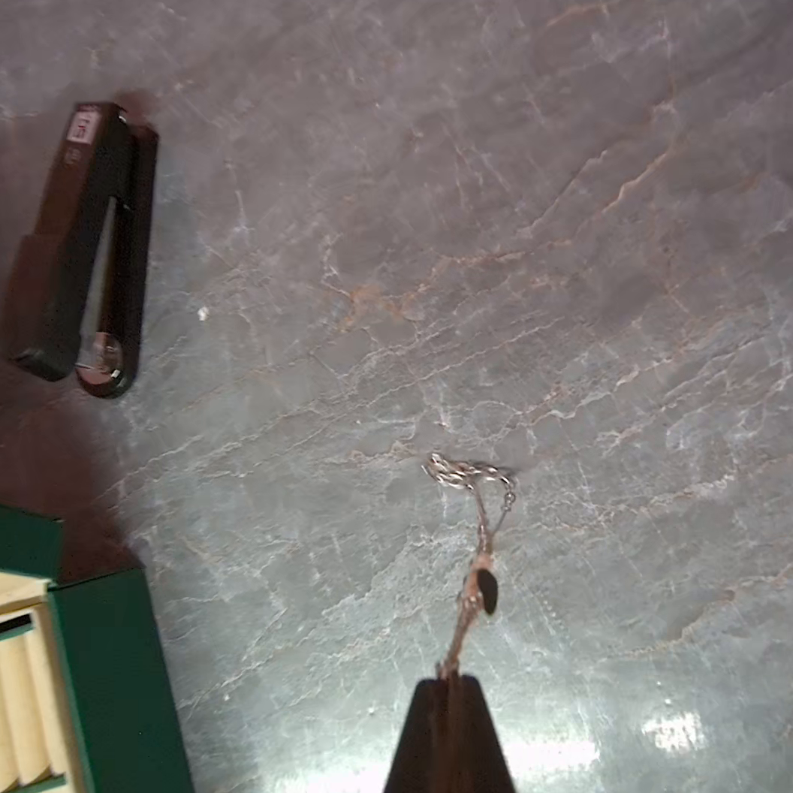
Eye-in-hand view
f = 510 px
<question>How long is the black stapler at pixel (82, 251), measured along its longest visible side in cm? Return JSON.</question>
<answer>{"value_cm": 14.1}</answer>
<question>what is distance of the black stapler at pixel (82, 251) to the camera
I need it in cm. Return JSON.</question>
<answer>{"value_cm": 26.4}</answer>
